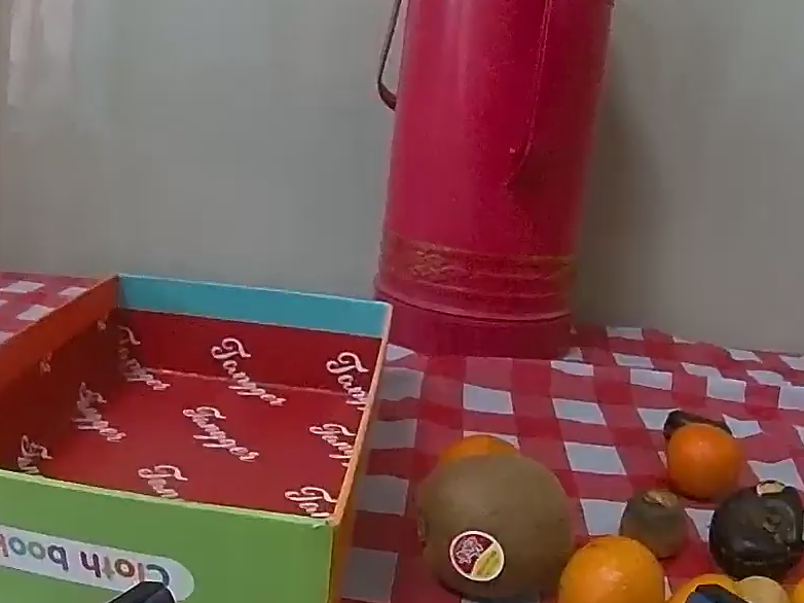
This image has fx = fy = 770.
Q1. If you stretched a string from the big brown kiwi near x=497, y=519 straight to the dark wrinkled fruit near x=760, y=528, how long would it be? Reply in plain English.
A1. The distance is about 12.7 cm.

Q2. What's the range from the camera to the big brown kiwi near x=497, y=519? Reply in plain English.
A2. Its depth is about 27.1 cm.

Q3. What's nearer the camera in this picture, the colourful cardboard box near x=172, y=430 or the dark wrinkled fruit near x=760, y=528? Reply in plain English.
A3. The dark wrinkled fruit is closest.

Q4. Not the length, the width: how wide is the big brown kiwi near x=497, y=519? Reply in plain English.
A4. The big brown kiwi near x=497, y=519: about 5.8 cm.

